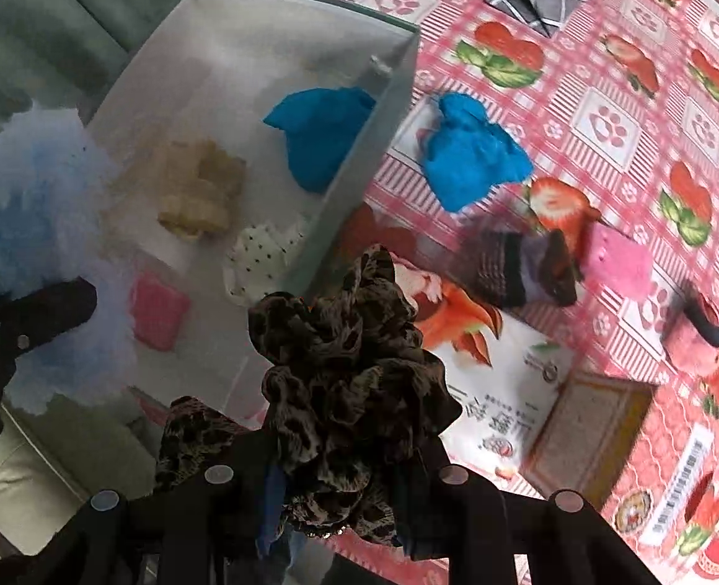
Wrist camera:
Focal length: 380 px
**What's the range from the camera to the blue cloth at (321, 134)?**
258 mm.

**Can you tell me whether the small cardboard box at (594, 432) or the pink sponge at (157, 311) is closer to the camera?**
The small cardboard box.

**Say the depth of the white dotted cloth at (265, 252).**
244 mm.

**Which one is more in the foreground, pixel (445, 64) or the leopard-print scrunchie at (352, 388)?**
The leopard-print scrunchie at (352, 388).

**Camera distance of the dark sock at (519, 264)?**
234 mm.

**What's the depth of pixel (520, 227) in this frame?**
283 mm.

